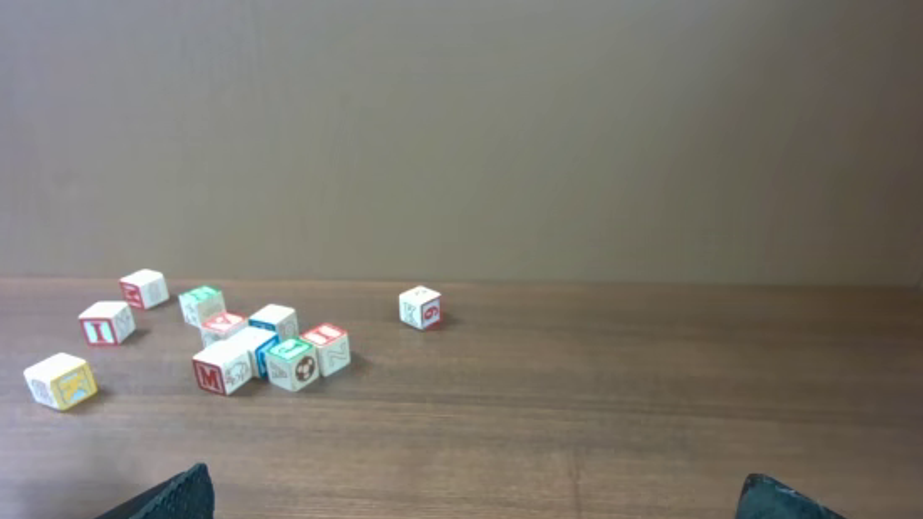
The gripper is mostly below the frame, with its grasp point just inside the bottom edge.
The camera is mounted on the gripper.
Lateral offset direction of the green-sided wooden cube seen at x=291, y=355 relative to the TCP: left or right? left
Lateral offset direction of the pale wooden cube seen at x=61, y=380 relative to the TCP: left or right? left
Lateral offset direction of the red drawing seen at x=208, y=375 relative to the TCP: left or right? left
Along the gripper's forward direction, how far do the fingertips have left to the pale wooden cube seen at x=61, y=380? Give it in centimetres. 27.1 centimetres
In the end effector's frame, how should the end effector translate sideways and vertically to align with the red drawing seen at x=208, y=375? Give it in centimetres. left: 21.2 centimetres / down: 16.0 centimetres
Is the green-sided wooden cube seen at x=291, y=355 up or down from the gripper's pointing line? down
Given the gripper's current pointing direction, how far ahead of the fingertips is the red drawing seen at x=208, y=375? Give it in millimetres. 291 millimetres
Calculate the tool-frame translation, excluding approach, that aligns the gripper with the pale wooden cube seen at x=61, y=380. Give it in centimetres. left: 31.4 centimetres / down: 15.3 centimetres
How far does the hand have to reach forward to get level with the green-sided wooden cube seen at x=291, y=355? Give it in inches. 11.8 inches
